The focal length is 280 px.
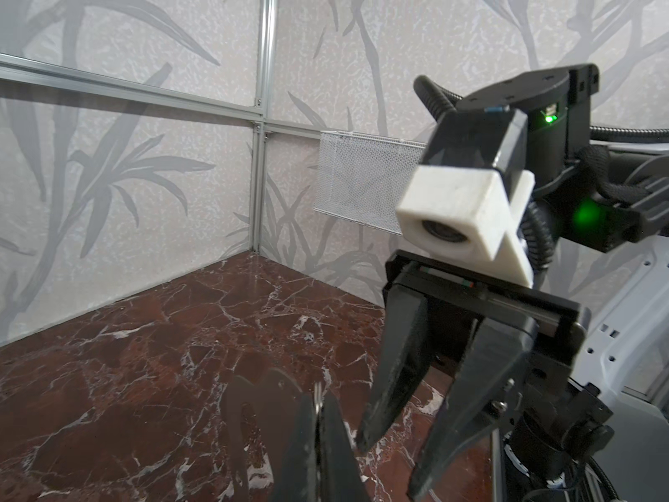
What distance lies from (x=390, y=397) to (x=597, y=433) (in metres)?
0.34

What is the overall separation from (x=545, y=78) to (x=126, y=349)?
0.61 meters

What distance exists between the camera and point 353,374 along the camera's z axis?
0.51 meters

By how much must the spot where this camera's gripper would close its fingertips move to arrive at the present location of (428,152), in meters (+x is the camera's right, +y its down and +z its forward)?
(0.041, -0.085, 0.013)

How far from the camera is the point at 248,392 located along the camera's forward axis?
1.423ft

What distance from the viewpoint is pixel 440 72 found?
0.62 meters

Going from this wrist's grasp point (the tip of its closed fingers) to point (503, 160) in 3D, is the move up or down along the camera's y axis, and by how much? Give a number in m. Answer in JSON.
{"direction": "up", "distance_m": 0.078}

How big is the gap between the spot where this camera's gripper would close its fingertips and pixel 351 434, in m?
0.36

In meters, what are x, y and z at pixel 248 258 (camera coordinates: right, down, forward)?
(-0.261, 0.022, 0.842)

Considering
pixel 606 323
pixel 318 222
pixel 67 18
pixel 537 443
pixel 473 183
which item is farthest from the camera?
pixel 318 222

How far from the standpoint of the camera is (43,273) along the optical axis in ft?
1.56

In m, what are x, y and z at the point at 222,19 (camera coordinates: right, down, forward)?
(-0.266, -0.508, 0.648)

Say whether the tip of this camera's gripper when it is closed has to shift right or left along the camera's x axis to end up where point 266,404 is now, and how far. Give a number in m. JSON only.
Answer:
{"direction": "left", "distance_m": 0.097}

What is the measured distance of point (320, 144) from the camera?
706 millimetres

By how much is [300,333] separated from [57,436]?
37.0cm

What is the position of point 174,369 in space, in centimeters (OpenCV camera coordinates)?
(-26.1, 17.9, 44.5)

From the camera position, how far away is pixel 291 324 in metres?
0.60

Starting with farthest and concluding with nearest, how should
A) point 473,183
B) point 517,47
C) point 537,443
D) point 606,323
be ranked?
point 517,47
point 537,443
point 606,323
point 473,183

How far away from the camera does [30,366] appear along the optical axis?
0.40 m

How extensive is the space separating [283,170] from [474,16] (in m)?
0.56

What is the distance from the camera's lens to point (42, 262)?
1.539ft

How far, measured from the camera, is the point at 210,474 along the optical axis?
325 millimetres

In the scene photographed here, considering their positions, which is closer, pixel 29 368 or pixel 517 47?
pixel 29 368

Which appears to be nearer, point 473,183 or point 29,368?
point 473,183

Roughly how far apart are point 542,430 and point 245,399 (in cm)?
39.6

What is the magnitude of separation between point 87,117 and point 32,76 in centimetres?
9.7

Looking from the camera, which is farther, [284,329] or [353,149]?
[353,149]
